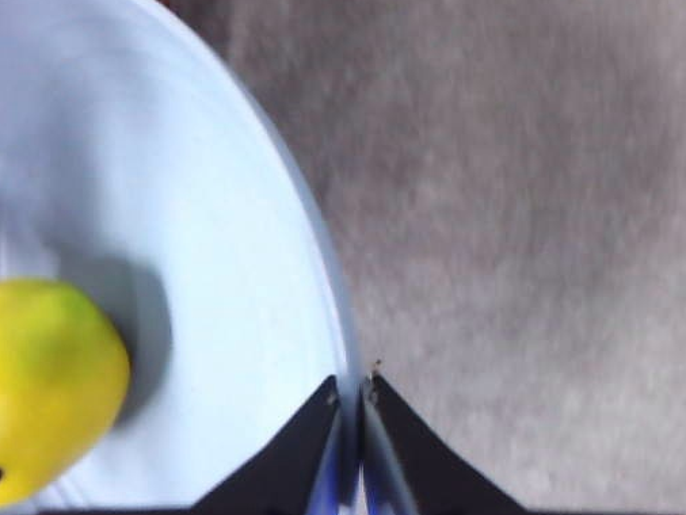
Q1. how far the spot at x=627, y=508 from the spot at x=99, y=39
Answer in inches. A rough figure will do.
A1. about 9 inches

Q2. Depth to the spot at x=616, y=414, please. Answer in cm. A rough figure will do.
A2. about 23 centimeters

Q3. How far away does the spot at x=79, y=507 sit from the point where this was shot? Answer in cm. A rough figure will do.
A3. about 21 centimeters

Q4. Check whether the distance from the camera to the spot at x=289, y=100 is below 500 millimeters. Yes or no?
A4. yes

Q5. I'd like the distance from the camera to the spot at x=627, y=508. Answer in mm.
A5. about 223 millimeters

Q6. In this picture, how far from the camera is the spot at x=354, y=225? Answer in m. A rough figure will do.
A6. about 0.29 meters

